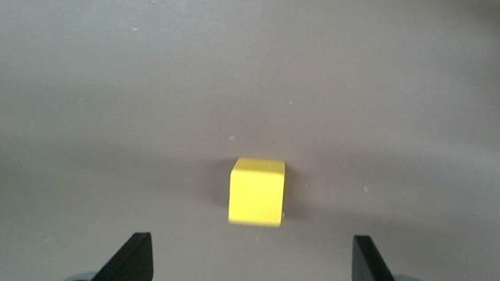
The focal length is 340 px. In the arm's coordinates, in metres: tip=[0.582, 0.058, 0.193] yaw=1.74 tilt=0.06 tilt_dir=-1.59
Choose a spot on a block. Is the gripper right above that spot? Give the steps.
Block: pixel (257, 179)
Where the gripper would land: (278, 156)
Error right in the picture ≈ -0.017 m
Error up in the picture ≈ -0.010 m
Picture right, in the arm's axes = (cos(yaw), sin(yaw)) = (cos(1.74), sin(1.74)) = (-0.168, 0.986)
Picture up, in the arm's axes = (-sin(yaw), cos(yaw)) = (-0.986, -0.168)
Move = error right · picture right + error up · picture up = -0.017 · (-0.168, 0.986) + (-0.010) · (-0.986, -0.168) = (0.013, -0.015) m
Goal = tip + move = (0.582, 0.058) + (0.013, -0.015) = (0.595, 0.043) m
Distance to move = √(0.013² + (-0.015)²) = 0.01985 m
Lined up (within 0.02 m)? 0.01985 < 0.02, so yes
